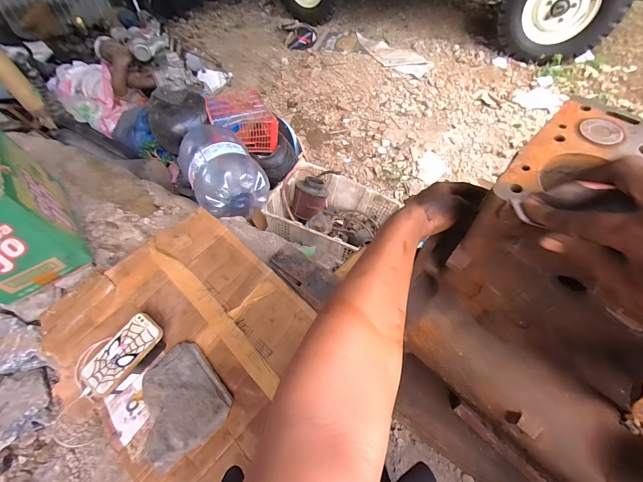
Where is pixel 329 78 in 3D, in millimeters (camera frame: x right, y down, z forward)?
(62, -1213, 2190)

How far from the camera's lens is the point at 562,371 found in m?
0.38

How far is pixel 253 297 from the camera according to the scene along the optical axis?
66.8cm

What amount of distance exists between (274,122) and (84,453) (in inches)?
45.09

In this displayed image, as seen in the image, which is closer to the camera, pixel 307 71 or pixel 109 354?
pixel 109 354

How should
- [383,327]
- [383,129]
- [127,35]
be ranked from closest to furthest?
[383,327] → [127,35] → [383,129]

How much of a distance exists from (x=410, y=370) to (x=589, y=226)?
0.48m

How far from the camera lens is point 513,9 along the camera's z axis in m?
1.92

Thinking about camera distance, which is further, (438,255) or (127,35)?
(127,35)

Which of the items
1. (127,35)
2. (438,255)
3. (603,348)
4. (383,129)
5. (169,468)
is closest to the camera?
(603,348)

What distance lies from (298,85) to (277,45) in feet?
1.75

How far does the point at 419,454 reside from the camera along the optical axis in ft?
1.88

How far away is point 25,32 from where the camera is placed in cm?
176.9

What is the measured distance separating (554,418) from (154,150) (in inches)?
56.49

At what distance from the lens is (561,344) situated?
33.8 cm

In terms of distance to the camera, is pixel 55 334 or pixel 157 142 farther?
pixel 157 142

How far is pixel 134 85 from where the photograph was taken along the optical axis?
1289 millimetres

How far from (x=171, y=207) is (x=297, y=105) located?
4.566 feet

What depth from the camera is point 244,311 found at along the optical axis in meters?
0.66

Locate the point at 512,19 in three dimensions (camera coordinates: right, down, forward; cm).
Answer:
(128.5, -148.8, 197.1)

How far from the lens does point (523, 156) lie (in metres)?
0.29

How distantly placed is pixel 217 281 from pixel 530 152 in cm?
65.0

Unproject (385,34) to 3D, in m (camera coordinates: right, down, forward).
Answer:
(0.525, -1.696, 2.413)
